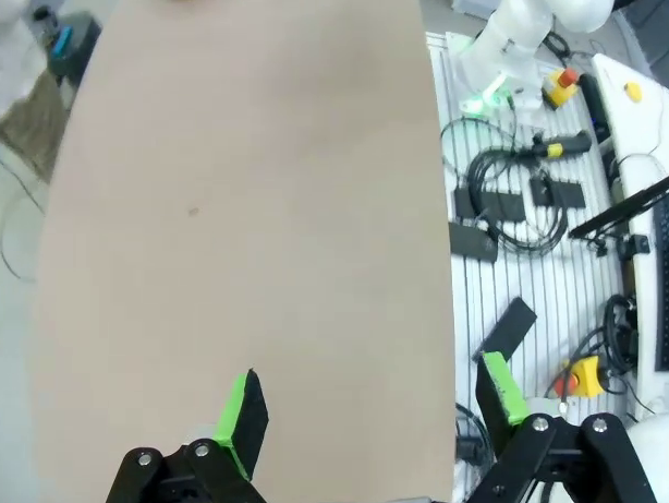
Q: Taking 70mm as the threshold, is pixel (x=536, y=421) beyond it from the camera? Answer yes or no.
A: yes
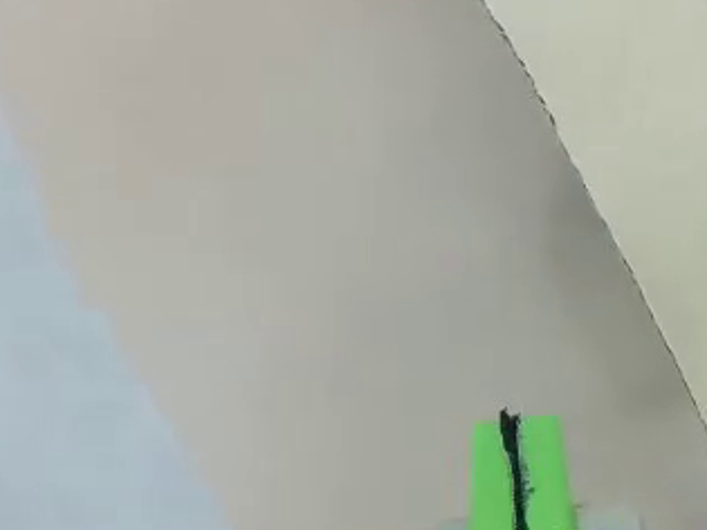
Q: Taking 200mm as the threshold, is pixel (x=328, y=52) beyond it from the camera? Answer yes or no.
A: yes
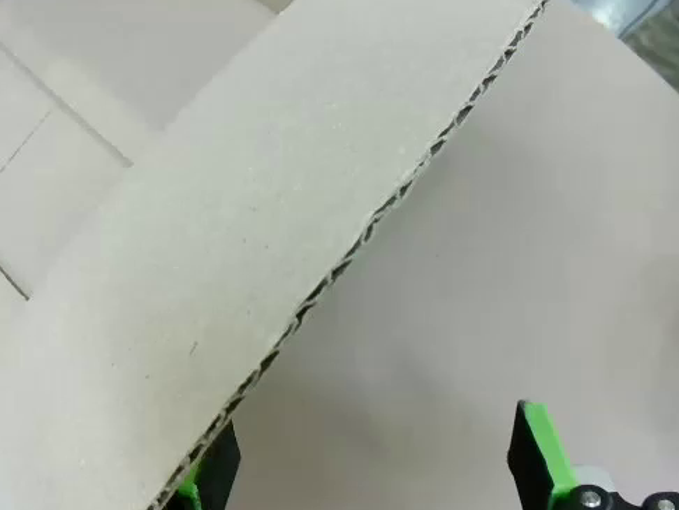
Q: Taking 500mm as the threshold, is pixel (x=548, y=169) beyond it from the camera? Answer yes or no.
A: no
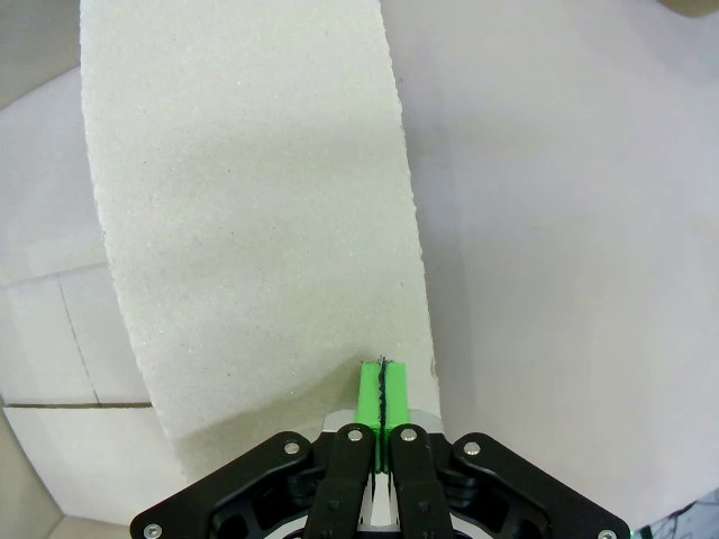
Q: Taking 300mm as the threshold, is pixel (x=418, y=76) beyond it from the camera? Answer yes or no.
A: no
